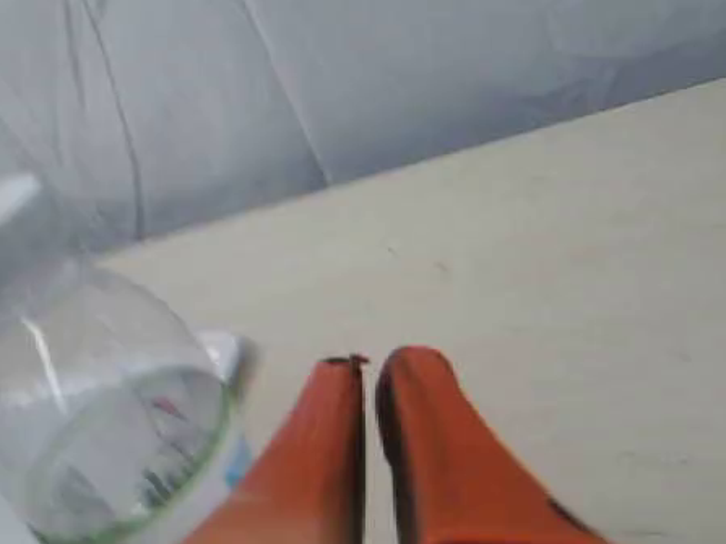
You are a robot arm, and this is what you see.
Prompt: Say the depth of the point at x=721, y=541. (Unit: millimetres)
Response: 318 millimetres

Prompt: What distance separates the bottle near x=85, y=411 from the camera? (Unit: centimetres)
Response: 23.7 centimetres

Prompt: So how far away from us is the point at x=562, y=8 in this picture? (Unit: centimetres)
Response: 64.9 centimetres

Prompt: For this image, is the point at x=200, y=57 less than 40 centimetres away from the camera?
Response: nope

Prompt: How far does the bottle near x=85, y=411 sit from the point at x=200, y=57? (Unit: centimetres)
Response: 54.1 centimetres

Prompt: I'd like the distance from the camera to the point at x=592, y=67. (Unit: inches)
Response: 26.6 inches

